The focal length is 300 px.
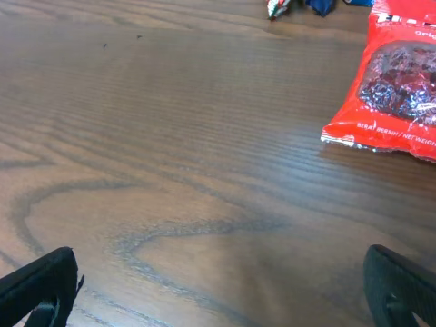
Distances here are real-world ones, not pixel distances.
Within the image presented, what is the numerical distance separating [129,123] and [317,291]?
0.19 metres

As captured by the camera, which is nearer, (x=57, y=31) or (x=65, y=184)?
(x=65, y=184)

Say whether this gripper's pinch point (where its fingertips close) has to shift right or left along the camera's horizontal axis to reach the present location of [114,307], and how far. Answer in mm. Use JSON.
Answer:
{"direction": "left", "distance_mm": 63}

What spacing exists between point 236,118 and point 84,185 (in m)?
0.13

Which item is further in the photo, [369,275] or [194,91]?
[194,91]

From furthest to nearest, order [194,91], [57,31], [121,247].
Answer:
[57,31] > [194,91] > [121,247]

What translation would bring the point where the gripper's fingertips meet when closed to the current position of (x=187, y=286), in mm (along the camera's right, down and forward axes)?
(-18, 41, 85)

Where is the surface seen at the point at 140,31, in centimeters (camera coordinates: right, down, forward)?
(-8.4, -14.3, 31.6)

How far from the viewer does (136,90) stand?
0.27 metres

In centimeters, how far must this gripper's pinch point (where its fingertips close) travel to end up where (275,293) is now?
9.4

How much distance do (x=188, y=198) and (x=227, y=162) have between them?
0.04 meters

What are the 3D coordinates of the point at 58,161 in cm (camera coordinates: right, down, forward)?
(-13.2, -0.2, 24.2)

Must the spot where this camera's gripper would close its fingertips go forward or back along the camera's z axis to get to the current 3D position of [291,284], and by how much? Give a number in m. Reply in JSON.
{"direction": "forward", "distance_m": 0.078}

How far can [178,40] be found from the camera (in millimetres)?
300

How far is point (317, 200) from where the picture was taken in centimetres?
19.6

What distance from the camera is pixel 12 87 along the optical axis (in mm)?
299

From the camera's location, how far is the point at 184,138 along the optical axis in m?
0.24

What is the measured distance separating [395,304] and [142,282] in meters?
0.15

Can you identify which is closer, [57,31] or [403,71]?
[403,71]

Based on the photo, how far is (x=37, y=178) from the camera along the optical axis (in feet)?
0.78

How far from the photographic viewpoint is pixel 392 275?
7.9 centimetres

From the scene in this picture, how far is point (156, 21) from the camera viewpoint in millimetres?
322

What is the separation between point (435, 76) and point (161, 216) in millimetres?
200

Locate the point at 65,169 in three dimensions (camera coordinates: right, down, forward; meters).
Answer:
(-0.124, 0.005, 0.237)

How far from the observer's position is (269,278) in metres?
0.18

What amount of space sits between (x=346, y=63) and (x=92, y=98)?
231 mm

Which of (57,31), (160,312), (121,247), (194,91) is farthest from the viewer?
(57,31)
